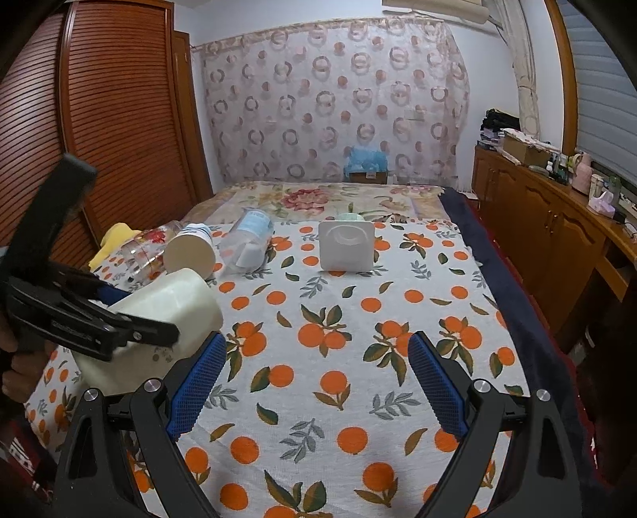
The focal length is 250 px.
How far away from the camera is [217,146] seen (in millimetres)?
2030

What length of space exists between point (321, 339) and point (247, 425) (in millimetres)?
101

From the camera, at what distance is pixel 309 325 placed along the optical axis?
0.753 feet

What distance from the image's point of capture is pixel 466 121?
152.6 centimetres

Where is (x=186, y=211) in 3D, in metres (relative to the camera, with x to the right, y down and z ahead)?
(-0.764, -0.334, 1.264)

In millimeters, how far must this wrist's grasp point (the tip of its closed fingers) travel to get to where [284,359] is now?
86

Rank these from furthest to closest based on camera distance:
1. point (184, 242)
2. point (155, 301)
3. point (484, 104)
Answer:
point (484, 104), point (184, 242), point (155, 301)

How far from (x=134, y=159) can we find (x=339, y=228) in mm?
1131

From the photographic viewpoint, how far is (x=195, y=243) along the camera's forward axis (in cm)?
27.3

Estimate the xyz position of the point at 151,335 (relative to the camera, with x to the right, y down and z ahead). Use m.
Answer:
(-0.111, 0.045, 0.133)

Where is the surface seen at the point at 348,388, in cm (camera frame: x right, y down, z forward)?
(2.4, 9.2, 17.3)

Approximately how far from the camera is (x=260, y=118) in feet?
6.040

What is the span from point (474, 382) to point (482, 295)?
0.695 ft

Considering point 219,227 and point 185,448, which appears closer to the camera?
point 185,448

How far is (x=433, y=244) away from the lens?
324mm

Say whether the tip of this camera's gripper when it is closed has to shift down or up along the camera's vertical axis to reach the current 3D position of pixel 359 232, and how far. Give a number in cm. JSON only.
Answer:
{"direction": "up", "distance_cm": 7.7}

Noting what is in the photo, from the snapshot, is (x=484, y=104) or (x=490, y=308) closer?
(x=490, y=308)

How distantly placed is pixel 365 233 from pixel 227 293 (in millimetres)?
174

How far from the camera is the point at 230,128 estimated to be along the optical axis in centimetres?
191.6

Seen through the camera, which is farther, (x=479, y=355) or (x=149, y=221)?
(x=149, y=221)

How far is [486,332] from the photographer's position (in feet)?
0.636

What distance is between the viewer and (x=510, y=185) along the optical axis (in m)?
1.192

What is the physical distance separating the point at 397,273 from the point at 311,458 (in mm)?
218

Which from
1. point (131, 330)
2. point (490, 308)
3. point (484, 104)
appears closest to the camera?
point (131, 330)

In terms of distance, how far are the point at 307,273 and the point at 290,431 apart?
0.184 metres

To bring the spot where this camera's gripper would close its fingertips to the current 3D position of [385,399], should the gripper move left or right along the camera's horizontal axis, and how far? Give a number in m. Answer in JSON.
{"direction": "right", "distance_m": 0.051}

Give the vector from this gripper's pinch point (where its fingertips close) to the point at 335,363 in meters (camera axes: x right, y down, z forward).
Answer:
(0.014, 0.042, 0.064)
